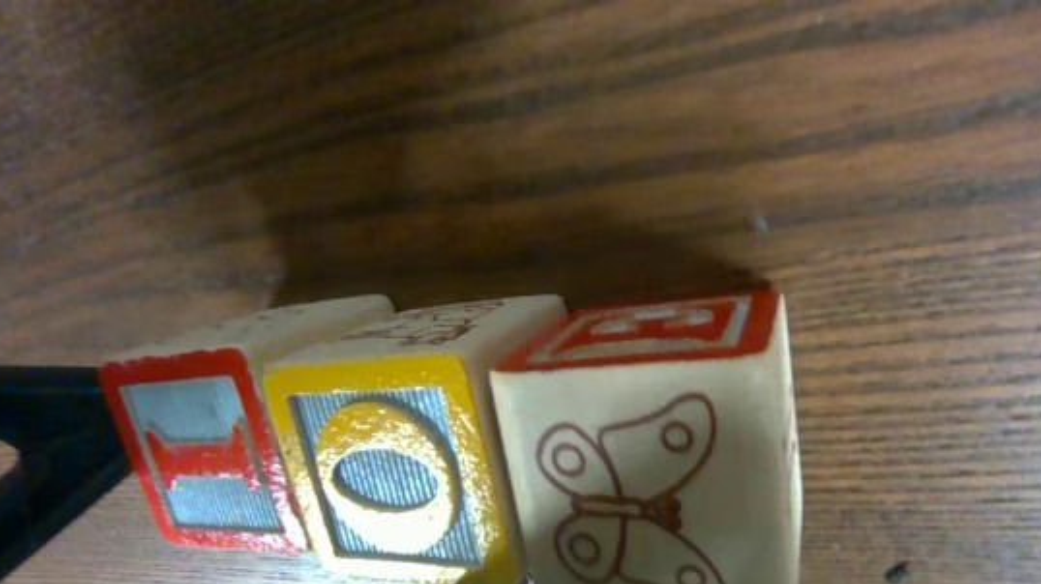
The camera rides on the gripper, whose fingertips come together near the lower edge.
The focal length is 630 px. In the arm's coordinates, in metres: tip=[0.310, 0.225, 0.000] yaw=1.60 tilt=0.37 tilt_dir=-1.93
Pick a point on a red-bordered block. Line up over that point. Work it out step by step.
Red-bordered block: at (182, 397)
Going straight down, the gripper lands at: (603, 537)
Error right in the picture: about -0.049 m
Error up in the picture: about 0.029 m
Picture right, in the arm's axes = (cos(yaw), sin(yaw)) = (cos(1.60), sin(1.60)) = (-0.029, 1.000)
Picture up, in the arm's axes = (-sin(yaw), cos(yaw)) = (-1.000, -0.029)
Move = error right * picture right + error up * picture up = -0.049 * (-0.029, 1.000) + 0.029 * (-1.000, -0.029) = (-0.028, -0.050) m
Target = tip + move = (0.310, 0.225) + (-0.028, -0.050) = (0.282, 0.175) m
Length of the move = sqrt((-0.028)^2 + (-0.050)^2) = 0.057 m
Already lined up (within 0.02 m)? 0.057 >= 0.02, so no
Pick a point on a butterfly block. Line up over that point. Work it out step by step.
Butterfly block: at (647, 395)
Going straight down, the gripper lands at: (603, 537)
Error right in the picture: about 0.014 m
Error up in the picture: about 0.038 m
Picture right, in the arm's axes = (cos(yaw), sin(yaw)) = (cos(1.60), sin(1.60)) = (-0.029, 1.000)
Picture up, in the arm's axes = (-sin(yaw), cos(yaw)) = (-1.000, -0.029)
Move = error right * picture right + error up * picture up = 0.014 * (-0.029, 1.000) + 0.038 * (-1.000, -0.029) = (-0.038, 0.013) m
Target = tip + move = (0.310, 0.225) + (-0.038, 0.013) = (0.272, 0.238) m
Length of the move = sqrt((-0.038)^2 + 0.013^2) = 0.040 m
Already lined up (within 0.02 m)? 0.040 >= 0.02, so no
